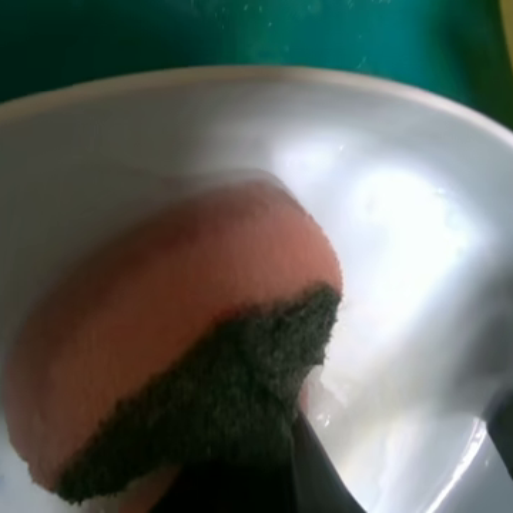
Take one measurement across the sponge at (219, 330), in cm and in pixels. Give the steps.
Physical size ≈ 5.8 cm
Edge pixels: (5, 372), (337, 308)
Apparent size = sqrt((337 - 5)^2 + (372 - 308)^2) = 338 px
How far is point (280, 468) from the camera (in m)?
0.066
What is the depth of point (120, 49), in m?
0.065
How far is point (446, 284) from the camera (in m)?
0.103
